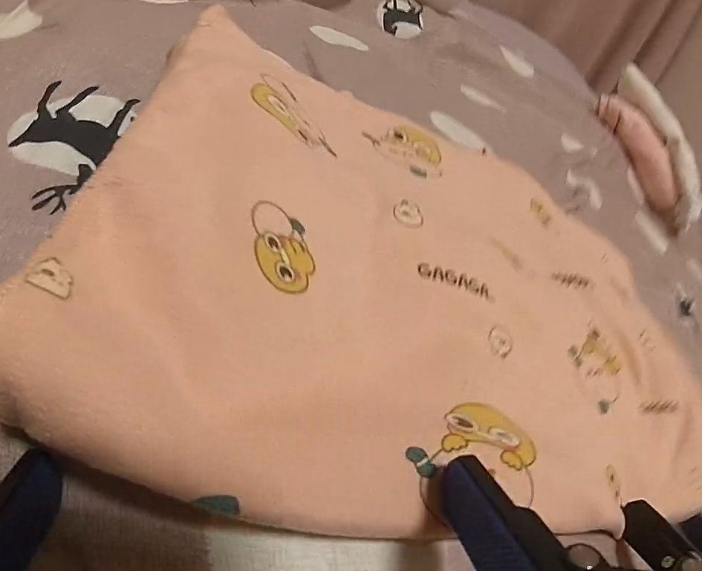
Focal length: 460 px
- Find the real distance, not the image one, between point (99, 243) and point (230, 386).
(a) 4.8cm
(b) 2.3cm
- (a) 4.8cm
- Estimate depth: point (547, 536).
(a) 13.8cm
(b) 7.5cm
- (b) 7.5cm
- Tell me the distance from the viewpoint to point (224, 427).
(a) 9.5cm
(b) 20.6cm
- (a) 9.5cm
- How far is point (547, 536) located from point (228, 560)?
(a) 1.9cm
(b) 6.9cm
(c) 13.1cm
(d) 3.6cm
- (b) 6.9cm
